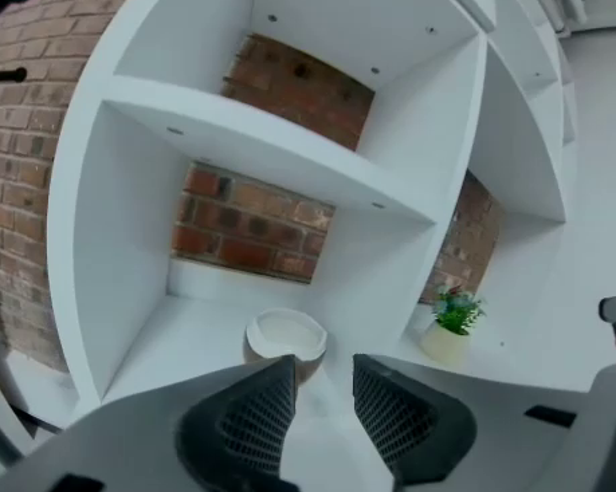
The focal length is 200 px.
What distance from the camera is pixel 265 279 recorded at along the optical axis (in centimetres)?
37.9

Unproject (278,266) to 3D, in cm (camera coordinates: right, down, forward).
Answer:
(-6.9, 4.6, 46.8)

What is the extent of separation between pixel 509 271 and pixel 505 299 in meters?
0.107

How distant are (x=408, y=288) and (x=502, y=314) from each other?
28.75 inches

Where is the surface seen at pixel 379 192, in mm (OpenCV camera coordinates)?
(50, -39, 138)

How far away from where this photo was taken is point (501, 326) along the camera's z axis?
1.674 feet

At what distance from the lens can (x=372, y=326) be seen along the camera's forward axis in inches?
7.95

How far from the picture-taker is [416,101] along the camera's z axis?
21.5 centimetres

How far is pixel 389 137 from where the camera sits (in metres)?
0.258

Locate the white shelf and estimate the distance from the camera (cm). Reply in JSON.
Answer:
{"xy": [152, 337], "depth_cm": 21.5}

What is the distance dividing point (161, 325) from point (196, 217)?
0.223 meters

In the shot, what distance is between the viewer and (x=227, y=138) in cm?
12.3

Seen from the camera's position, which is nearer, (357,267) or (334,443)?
(334,443)

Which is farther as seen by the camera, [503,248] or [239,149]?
[503,248]

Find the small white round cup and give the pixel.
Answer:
(286,334)

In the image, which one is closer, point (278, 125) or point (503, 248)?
point (278, 125)

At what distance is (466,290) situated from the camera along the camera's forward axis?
2.470 feet

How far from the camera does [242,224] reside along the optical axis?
1.386 ft

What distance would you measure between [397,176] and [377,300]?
151 millimetres
